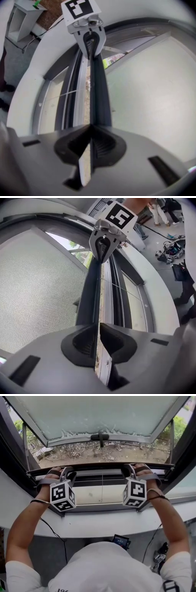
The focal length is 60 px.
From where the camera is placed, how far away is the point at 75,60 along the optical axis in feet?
0.80

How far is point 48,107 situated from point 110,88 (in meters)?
0.76

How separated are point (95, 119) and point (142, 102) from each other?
1.071 ft

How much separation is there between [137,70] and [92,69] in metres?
0.38

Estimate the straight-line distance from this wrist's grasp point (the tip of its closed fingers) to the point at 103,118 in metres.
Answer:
0.03

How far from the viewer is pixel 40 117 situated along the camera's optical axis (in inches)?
17.88

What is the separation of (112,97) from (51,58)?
0.71 meters

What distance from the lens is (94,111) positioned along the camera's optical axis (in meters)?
0.13

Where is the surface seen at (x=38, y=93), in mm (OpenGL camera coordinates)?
(-771, 52, -523)

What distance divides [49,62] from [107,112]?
2.486 feet

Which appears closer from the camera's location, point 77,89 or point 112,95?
point 77,89

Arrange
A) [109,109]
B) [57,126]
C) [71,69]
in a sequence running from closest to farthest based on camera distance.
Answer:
[109,109], [57,126], [71,69]

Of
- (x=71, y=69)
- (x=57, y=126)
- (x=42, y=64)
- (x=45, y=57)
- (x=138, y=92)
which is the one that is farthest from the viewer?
(x=42, y=64)

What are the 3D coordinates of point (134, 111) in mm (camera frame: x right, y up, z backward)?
(222, -81, -325)

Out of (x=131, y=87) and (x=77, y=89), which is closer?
(x=77, y=89)

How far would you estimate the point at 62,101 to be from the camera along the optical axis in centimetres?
17.6

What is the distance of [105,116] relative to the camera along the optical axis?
11.9 cm

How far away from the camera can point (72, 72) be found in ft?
0.70

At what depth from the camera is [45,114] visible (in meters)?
0.52

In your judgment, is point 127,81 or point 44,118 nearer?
point 127,81

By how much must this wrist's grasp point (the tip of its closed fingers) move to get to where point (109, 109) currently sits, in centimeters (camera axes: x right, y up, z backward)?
(4.3, 2.6, -1.5)

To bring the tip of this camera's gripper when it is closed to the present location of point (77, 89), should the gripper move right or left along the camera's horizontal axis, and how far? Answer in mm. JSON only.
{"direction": "left", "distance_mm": 52}

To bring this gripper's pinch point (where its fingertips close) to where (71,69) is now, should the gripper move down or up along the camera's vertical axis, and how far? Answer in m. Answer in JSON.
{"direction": "up", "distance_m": 0.180}

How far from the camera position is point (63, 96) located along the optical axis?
18.5 centimetres

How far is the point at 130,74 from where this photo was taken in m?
0.39

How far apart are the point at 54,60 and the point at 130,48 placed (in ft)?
2.42

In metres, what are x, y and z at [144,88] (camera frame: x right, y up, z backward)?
(0.288, 0.058, -0.311)
